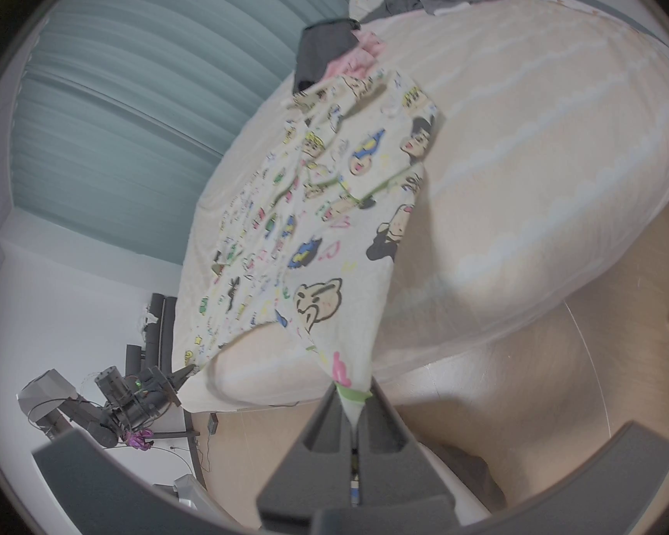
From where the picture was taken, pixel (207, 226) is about 764 mm away.
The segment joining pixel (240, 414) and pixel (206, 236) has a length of 1104 mm.
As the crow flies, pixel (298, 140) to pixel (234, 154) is 805 mm.
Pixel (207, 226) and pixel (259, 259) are 621 mm apart.
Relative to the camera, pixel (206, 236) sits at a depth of 726 mm.
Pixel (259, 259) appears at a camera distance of 325 mm.
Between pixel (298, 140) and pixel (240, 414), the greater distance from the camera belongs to pixel (240, 414).
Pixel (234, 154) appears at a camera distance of 922 mm.
